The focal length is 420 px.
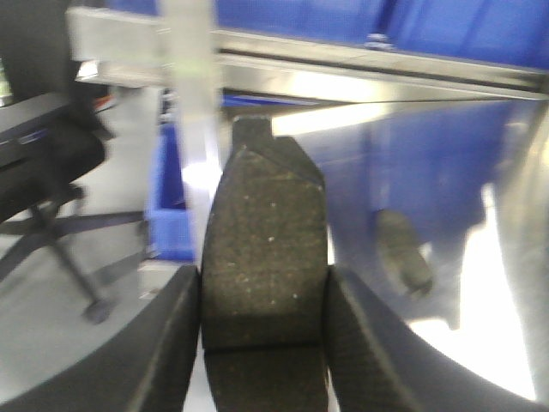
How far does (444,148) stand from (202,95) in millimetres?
346

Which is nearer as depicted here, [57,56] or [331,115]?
[331,115]

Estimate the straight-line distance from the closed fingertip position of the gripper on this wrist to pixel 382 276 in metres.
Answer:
0.307

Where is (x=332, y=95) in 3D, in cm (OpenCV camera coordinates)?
(10.4, -14.2, 65.4)

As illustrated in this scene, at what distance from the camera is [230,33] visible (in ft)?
2.057

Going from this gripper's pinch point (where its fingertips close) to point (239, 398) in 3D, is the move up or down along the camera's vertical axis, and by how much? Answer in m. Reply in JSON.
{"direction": "down", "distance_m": 0.025}

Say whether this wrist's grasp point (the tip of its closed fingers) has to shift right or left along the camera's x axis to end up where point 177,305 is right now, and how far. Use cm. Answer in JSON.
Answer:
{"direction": "left", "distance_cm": 1.9}

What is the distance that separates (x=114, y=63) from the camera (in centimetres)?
62.8

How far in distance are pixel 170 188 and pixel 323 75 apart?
1.726 feet

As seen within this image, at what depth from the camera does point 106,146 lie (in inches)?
44.68

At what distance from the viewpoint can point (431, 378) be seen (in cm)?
7.0

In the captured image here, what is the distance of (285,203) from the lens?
0.106 meters

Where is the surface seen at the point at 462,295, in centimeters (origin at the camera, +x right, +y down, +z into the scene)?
(18.0, 9.8, 38.9)

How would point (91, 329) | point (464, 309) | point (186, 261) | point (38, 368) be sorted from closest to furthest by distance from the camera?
point (464, 309) → point (186, 261) → point (38, 368) → point (91, 329)

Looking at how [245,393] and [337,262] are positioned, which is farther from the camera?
[337,262]

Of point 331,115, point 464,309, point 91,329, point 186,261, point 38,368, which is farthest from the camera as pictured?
point 91,329

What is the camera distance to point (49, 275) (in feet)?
4.583

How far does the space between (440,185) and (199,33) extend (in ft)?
1.187

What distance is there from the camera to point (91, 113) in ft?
3.541

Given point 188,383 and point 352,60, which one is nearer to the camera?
point 188,383

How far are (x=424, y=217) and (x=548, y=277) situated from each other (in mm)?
125

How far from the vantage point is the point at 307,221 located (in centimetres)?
10.6

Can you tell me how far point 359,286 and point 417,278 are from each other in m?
0.310

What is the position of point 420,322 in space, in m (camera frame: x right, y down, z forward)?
(0.134, 0.115, 0.367)

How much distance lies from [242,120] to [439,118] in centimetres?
59.8

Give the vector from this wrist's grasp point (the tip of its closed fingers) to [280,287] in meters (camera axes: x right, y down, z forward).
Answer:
(0.004, -0.005, -0.014)

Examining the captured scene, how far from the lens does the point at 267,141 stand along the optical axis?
11.0cm
